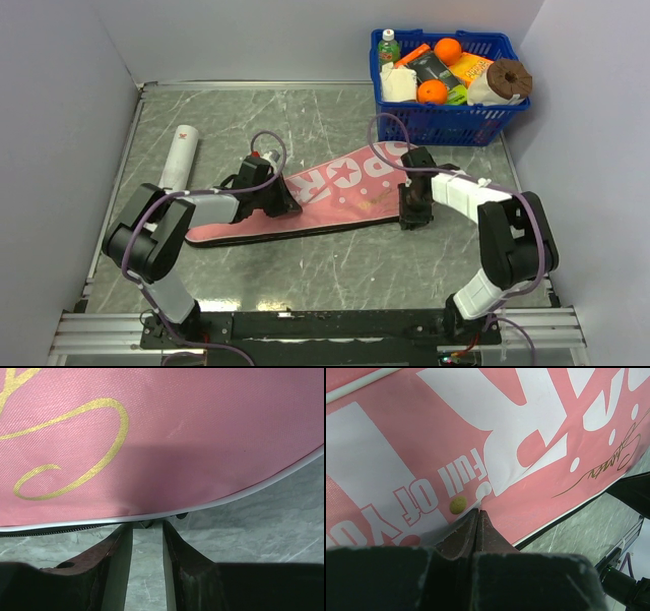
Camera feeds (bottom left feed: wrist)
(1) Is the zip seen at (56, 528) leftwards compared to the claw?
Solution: yes
